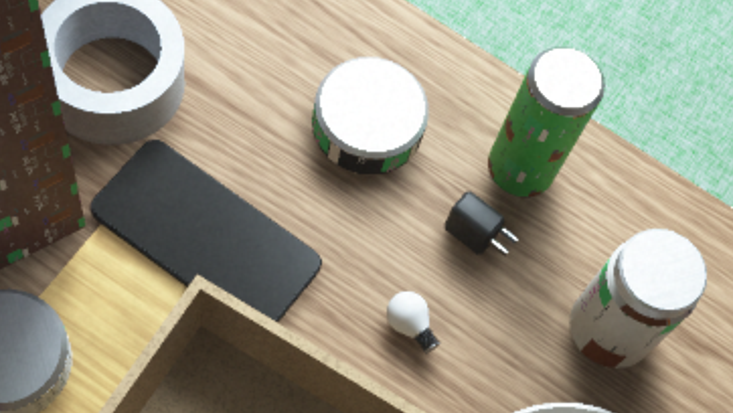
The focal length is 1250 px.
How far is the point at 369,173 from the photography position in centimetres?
93.7

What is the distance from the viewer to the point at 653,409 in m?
0.89

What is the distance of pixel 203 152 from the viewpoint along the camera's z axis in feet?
3.07

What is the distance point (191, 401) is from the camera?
848 mm

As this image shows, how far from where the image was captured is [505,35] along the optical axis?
5.853 ft

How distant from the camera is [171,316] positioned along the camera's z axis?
31.37 inches
